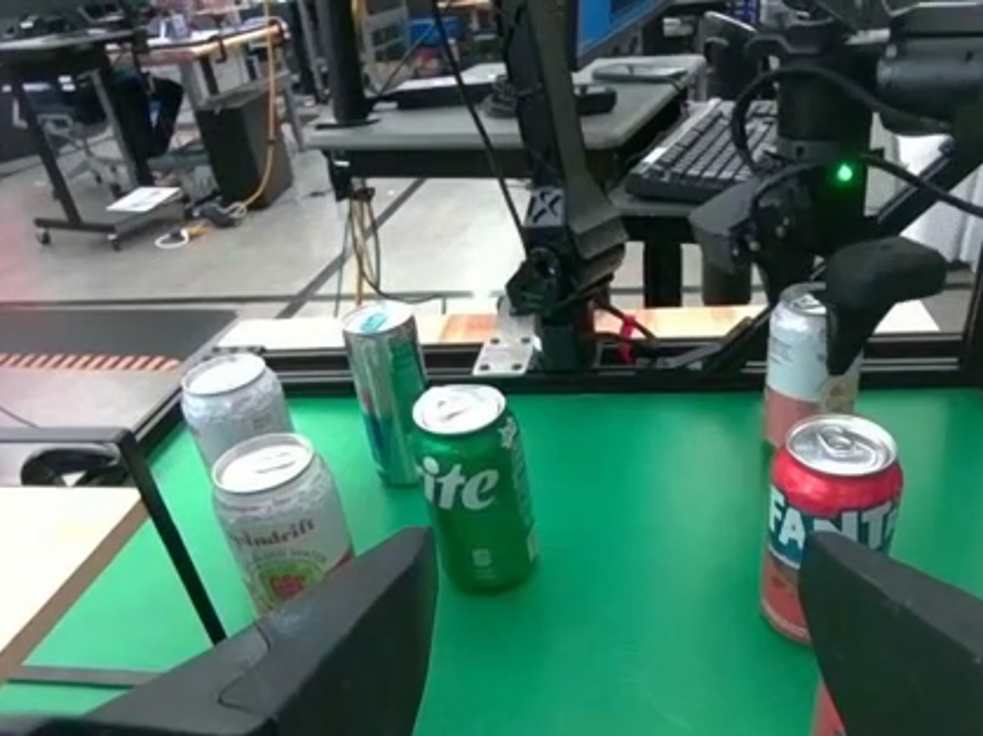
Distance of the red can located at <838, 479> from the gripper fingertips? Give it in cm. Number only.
29.3

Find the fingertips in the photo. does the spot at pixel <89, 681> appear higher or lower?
lower

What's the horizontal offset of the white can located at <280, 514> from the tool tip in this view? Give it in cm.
left: 15.6

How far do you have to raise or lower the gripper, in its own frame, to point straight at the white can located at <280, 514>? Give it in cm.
down: 12.6

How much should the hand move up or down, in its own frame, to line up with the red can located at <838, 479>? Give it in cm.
down: 9.5

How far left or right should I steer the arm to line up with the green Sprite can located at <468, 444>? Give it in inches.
left: 2.3

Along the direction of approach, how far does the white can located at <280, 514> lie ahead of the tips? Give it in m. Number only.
0.268

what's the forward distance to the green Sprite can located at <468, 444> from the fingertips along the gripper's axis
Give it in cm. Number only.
30.5

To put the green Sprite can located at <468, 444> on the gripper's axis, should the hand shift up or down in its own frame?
down

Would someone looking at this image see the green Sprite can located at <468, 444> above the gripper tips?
yes

